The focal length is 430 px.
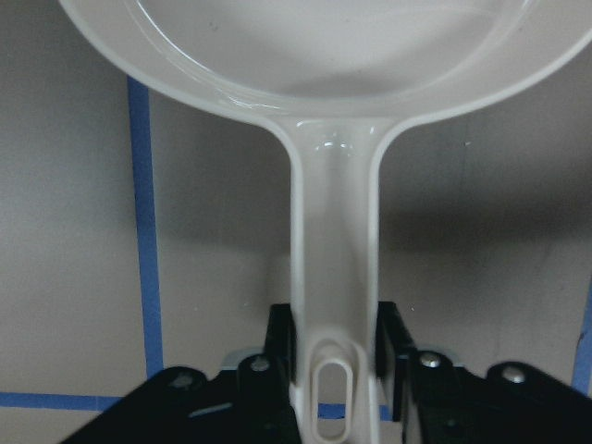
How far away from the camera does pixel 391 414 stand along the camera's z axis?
0.408 ft

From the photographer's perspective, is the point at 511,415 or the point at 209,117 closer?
the point at 511,415

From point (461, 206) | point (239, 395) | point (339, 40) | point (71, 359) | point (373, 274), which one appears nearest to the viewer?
point (239, 395)

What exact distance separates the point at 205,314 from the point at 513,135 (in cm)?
18.2

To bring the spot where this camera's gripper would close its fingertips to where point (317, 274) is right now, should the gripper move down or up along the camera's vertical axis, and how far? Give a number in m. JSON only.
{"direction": "up", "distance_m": 0.019}

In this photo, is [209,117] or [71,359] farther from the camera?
[71,359]

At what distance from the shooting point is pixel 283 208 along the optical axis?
220 millimetres

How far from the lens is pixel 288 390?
11.2 centimetres

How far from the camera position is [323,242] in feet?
0.524

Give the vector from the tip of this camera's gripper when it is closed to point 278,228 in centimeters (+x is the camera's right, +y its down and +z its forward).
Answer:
(-2.4, -3.5, 6.3)

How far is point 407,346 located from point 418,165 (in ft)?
0.379

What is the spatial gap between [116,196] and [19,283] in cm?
7.4

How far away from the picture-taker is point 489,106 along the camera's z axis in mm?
208

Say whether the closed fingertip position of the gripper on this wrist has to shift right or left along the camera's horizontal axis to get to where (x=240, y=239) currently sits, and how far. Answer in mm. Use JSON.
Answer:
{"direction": "left", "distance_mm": 44}

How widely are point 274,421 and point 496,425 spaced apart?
54 millimetres

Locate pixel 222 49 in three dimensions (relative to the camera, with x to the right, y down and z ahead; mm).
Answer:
(-37, -78, 197)

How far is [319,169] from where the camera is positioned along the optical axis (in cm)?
16.1

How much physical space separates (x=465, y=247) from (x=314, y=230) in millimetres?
103

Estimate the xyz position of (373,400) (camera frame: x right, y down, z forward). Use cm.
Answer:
(2.5, 6.3, 15.3)

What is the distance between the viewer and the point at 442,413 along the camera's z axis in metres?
0.082

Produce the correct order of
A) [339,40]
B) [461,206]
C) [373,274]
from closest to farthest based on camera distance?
[373,274] < [339,40] < [461,206]

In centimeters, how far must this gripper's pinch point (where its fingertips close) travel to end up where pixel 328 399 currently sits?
9.7

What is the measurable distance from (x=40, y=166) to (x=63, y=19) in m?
0.071

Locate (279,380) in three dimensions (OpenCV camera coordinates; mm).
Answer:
(-6, 38, 104)

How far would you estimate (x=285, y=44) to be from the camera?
0.198m

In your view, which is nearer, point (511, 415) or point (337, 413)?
point (511, 415)

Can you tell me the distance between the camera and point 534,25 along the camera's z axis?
0.189 meters
